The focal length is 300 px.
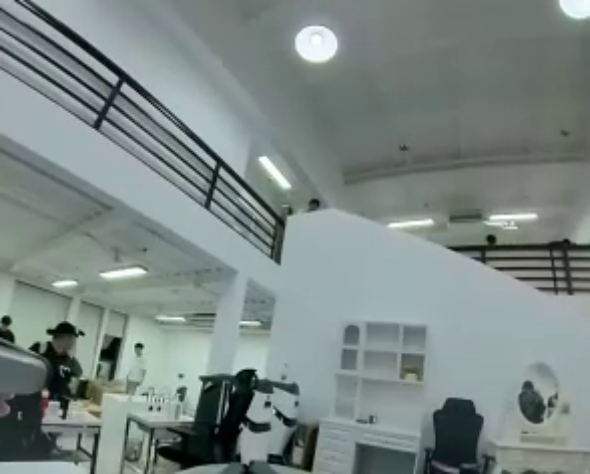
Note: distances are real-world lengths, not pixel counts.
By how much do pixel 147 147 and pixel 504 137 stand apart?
20.656 ft

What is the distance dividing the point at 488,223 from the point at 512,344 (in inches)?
202.96

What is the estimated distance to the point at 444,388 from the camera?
2.796m

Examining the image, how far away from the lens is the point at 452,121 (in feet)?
18.533

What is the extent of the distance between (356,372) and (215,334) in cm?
172.3

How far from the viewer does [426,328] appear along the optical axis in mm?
3110

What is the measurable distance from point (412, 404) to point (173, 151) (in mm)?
3850

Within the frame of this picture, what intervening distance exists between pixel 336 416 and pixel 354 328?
1.047 m

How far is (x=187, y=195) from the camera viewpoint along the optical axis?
3.189 metres

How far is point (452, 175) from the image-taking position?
21.628ft

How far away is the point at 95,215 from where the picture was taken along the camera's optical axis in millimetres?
3160

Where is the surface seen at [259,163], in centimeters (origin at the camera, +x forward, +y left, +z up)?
(667.3, 74.0, 160.5)

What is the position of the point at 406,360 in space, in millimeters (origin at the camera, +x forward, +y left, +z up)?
(3037, -1250, -1289)

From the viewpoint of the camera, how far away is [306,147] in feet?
19.292

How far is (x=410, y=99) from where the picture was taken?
5449 mm

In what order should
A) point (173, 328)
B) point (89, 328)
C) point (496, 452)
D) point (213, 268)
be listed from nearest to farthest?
point (496, 452) → point (213, 268) → point (89, 328) → point (173, 328)

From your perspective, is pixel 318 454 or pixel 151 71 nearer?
pixel 318 454

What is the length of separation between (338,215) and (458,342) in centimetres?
228.5

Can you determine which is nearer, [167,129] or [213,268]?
[167,129]

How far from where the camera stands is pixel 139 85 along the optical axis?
303.1 centimetres

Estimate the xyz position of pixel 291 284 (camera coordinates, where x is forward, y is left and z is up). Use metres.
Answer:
(4.150, 0.036, -0.644)

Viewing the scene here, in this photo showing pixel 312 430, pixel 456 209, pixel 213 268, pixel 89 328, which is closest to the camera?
pixel 312 430

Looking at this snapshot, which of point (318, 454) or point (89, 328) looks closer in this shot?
point (318, 454)
